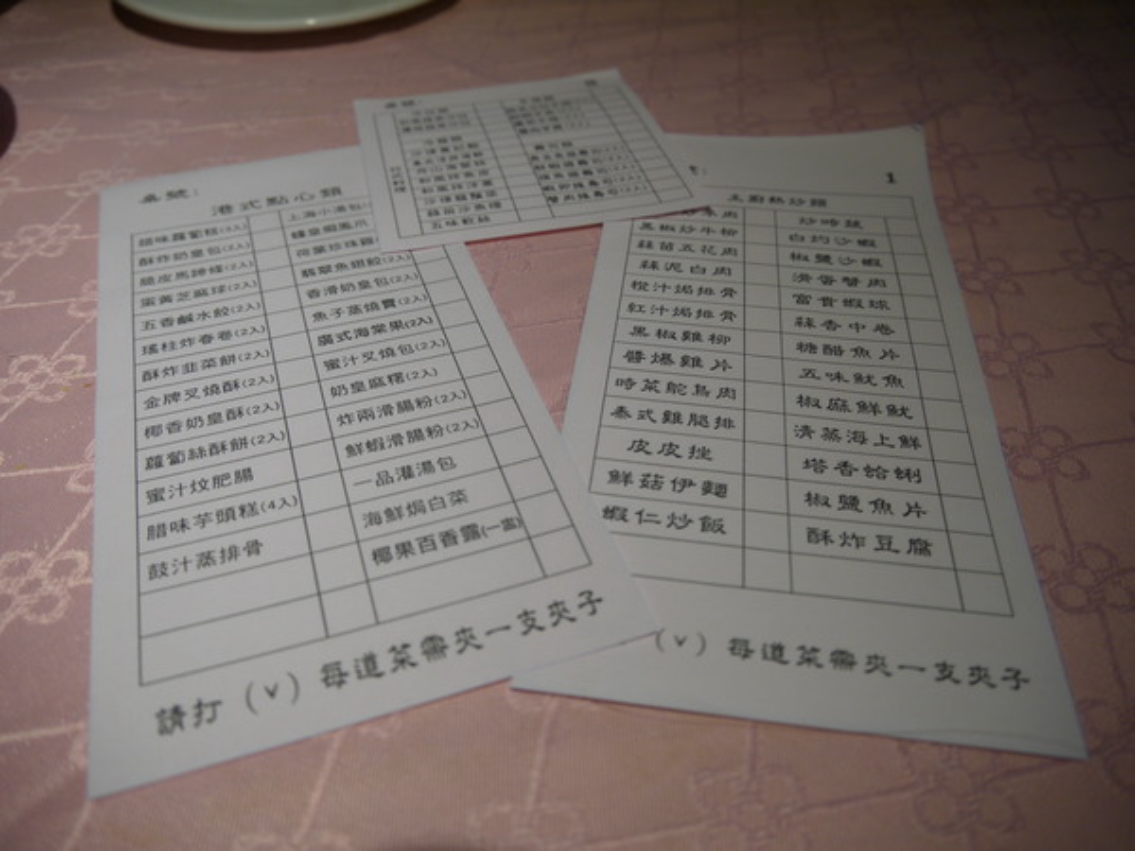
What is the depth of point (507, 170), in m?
0.309
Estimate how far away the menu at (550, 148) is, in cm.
31.1
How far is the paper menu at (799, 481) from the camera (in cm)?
23.6
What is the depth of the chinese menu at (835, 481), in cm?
23.6
